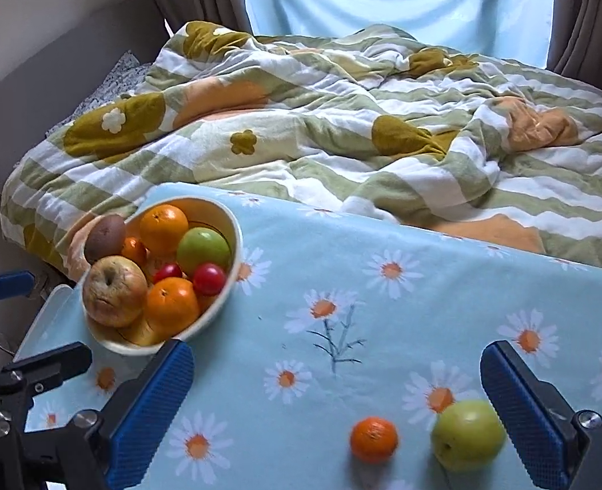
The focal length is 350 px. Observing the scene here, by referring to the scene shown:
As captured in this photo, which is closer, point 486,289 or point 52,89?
point 486,289

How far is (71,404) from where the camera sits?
0.294m

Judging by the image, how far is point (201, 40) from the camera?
0.977m

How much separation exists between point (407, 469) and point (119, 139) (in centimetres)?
99.8

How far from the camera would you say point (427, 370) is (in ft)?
0.854

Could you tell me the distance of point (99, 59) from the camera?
3.715 ft

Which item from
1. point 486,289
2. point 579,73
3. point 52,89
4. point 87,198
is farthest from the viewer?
point 52,89

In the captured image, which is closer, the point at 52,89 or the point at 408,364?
the point at 408,364

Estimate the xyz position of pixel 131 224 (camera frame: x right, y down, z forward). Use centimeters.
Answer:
(-21.0, -2.6, 39.8)

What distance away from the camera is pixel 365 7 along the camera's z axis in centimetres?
119.3

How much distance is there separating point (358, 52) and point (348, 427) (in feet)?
3.585

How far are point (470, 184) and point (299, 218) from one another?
35.0 cm

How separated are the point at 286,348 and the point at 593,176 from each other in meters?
0.744

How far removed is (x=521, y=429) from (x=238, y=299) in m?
0.295

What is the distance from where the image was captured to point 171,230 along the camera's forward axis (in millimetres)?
359

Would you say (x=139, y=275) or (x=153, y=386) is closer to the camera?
(x=153, y=386)

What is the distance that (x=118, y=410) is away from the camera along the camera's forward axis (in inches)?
2.93

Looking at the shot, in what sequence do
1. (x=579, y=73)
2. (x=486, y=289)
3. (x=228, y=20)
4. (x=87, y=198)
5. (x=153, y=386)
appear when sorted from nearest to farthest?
(x=153, y=386) → (x=486, y=289) → (x=87, y=198) → (x=579, y=73) → (x=228, y=20)

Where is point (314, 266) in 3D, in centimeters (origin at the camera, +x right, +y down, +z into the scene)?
(1.4, 2.1, 34.8)

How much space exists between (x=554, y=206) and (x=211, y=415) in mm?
641

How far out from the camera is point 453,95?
31.82 inches

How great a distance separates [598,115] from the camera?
64.1 cm

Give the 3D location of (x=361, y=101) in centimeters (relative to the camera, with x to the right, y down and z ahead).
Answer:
(13.5, -33.4, 76.1)
